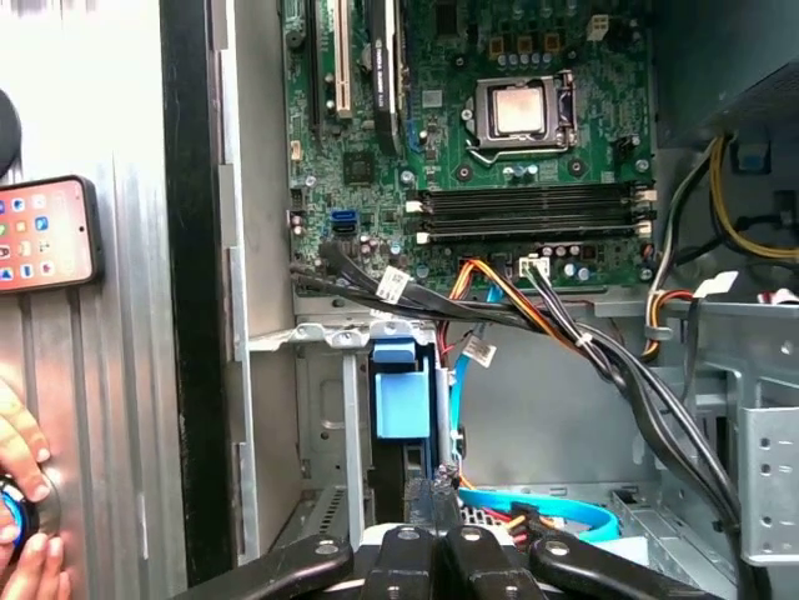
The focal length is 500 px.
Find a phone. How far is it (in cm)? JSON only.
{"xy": [45, 231], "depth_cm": 35.6}
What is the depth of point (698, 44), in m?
0.282
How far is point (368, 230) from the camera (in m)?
0.338
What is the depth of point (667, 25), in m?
0.316
